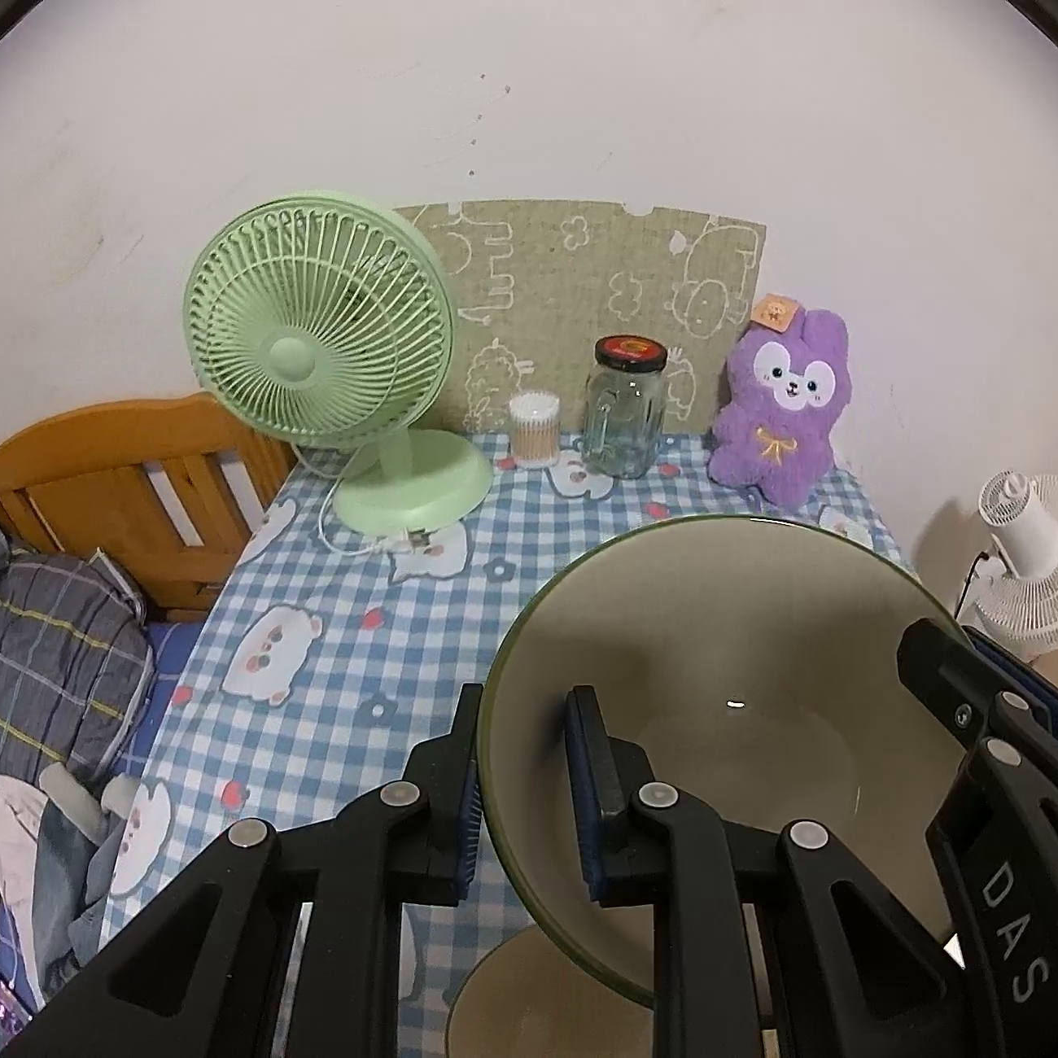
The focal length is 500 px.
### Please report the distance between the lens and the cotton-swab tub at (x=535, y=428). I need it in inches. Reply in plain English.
Along the camera's viewing axis, the cotton-swab tub at (x=535, y=428) is 19.7 inches out.

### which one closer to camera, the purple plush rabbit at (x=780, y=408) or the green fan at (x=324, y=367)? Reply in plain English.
For the purple plush rabbit at (x=780, y=408) versus the green fan at (x=324, y=367), closer to the camera is the green fan.

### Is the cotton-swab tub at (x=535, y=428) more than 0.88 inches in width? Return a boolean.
True

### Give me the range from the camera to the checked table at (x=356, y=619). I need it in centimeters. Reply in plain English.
The checked table at (x=356, y=619) is at a depth of 40.1 centimeters.

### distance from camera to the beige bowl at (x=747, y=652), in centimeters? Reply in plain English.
The beige bowl at (x=747, y=652) sits 13.7 centimeters from the camera.

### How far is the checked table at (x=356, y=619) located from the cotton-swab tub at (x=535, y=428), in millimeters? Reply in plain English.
The Euclidean distance from the checked table at (x=356, y=619) to the cotton-swab tub at (x=535, y=428) measures 261 millimeters.

